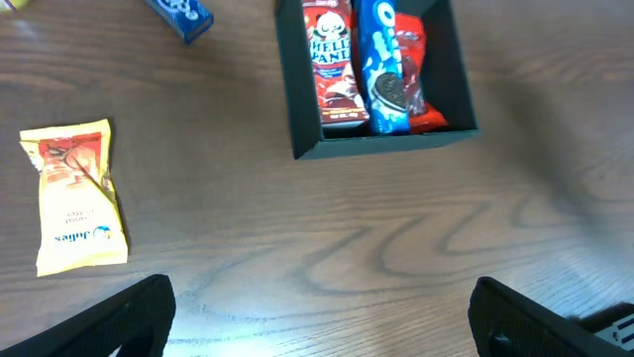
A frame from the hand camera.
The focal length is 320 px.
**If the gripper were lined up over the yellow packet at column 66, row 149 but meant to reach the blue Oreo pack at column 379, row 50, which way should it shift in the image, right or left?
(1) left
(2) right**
2

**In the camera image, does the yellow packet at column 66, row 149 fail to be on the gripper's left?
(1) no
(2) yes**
1

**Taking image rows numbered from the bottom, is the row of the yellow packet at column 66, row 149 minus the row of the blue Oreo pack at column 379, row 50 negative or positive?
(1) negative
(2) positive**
1

